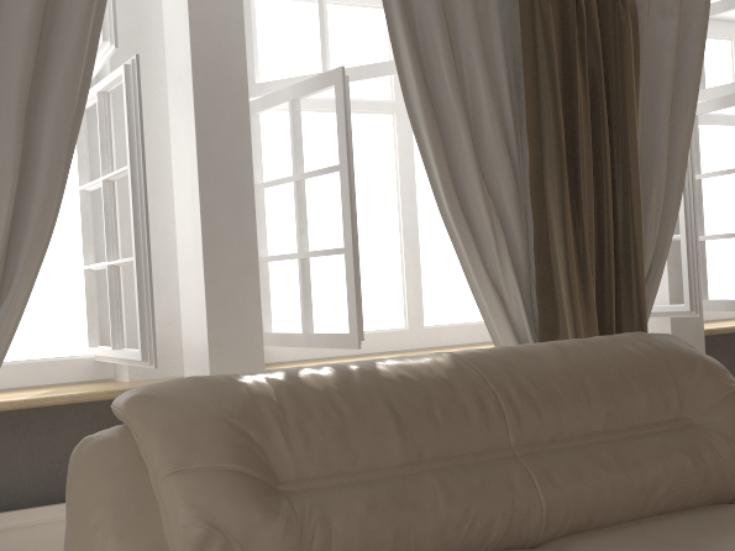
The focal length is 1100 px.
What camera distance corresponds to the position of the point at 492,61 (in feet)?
12.1

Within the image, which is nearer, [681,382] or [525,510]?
[525,510]

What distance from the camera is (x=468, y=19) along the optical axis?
3.64 m

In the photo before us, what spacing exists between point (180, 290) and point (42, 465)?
73 cm

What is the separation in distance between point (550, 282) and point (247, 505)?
1796 millimetres

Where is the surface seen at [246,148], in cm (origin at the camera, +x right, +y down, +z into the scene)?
(-40, -41, 358)

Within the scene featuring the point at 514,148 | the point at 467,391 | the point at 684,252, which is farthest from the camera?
the point at 684,252

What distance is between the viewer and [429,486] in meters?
2.47

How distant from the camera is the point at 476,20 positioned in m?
3.64

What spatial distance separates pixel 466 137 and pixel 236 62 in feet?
2.59

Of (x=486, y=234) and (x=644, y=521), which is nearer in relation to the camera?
(x=644, y=521)

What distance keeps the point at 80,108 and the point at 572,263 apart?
1672 millimetres

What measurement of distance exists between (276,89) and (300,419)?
6.33 feet

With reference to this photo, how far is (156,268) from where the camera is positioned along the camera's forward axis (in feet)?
12.4

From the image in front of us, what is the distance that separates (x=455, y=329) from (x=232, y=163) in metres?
1.46

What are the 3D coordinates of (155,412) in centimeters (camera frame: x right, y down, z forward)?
(-46, 29, 233)

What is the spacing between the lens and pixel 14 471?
347 cm

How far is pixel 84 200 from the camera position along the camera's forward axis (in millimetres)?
3707

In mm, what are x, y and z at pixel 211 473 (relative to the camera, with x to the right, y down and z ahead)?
(-317, 404, 2209)

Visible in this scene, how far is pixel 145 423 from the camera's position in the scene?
7.58 ft

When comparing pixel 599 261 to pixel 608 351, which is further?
pixel 599 261

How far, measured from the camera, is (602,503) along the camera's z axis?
2.70 m

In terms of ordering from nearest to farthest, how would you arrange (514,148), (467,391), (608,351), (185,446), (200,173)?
(185,446), (467,391), (608,351), (200,173), (514,148)
